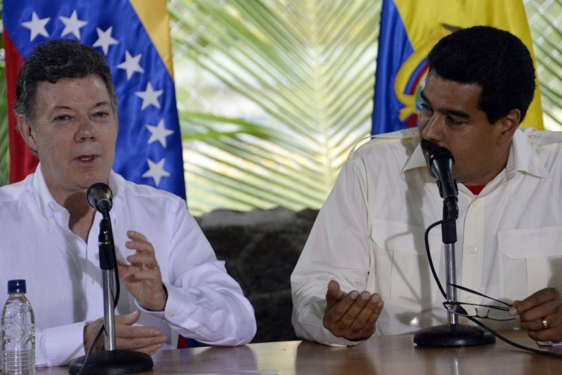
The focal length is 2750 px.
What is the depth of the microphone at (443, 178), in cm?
549.2
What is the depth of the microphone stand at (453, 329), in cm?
550.0
